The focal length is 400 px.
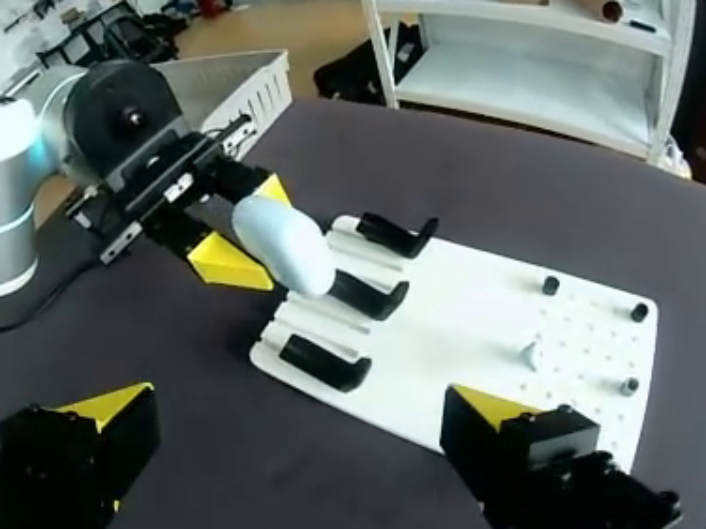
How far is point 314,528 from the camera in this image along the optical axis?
0.222m

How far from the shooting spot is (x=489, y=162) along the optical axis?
0.385m

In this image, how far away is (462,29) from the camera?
165.8 centimetres

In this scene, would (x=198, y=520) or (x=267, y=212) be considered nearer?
(x=267, y=212)

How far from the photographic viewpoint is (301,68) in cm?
224.6

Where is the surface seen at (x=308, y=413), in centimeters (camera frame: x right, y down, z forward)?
(-3.0, 10.8, 27.3)

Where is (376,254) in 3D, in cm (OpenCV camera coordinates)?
(2.0, -0.9, 33.5)

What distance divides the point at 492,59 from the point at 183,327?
1822 mm

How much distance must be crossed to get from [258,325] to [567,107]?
1.532 m

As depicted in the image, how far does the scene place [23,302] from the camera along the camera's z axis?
400 mm

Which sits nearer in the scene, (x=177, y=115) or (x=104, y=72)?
(x=104, y=72)

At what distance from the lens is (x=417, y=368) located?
0.271 m

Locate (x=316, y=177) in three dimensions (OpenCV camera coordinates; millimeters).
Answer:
(-39, -94, 421)

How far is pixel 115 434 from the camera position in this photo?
0.226 ft

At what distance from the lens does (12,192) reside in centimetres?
23.7

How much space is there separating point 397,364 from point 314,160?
262 millimetres

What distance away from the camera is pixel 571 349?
0.826 feet

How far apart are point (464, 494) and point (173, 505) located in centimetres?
21.1

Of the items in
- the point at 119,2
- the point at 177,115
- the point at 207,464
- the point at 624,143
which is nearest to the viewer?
the point at 177,115

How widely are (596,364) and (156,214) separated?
31.2 centimetres

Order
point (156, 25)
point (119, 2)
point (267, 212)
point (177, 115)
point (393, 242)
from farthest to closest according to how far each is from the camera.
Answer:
point (156, 25)
point (119, 2)
point (393, 242)
point (177, 115)
point (267, 212)

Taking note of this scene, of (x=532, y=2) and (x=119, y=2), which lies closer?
(x=532, y=2)

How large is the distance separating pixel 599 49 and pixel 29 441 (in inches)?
79.75
